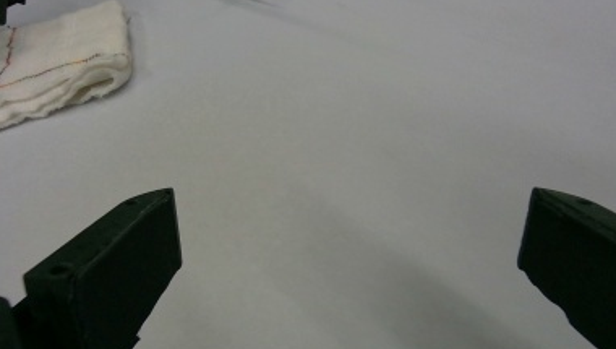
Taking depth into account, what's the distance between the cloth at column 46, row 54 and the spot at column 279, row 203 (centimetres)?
26.9 cm
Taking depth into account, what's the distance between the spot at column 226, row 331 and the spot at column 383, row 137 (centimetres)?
12.2 cm
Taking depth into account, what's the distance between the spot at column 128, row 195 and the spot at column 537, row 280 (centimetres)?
19.8 cm
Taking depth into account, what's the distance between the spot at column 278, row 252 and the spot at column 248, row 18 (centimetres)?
22.0 cm
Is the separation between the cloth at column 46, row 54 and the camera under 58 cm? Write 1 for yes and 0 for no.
1
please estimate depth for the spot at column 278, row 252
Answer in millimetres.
162 mm
